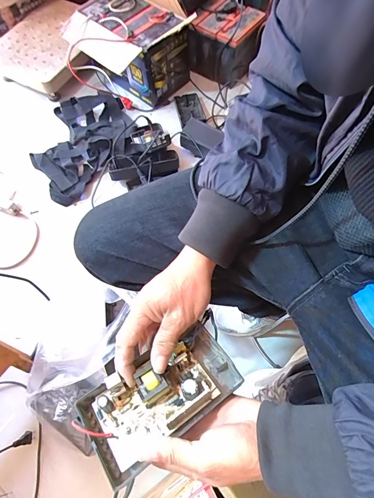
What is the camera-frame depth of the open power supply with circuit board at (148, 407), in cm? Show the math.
Opposite edges: (93, 450), (216, 340)
Actual size across the view ≈ 18.5 cm
Size in the image = √((216 - 93)² + (450 - 340)²) = 165 px
Focal length ≈ 300 px
Distance = focal length × actual size / size in the image = 300 × 18.5 / 165 = 33.6 cm
